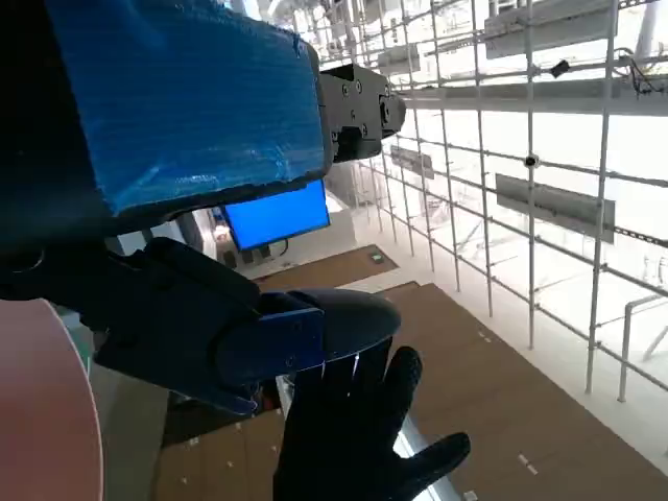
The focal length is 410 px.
Q: If I'm looking through this camera, how far away is pixel 549,173? Give it in feet. Roughly is fine.
A: The camera is 10 ft from pixel 549,173.
Q: Can you tell how far pixel 623,436 is from the camera? Give it in feet. Roughly is fine.
A: It's 8 ft away.
Q: I want to know how far pixel 509,265 is from the camera. Give it in feet. Roughly is fine.
A: It's about 12 ft away.
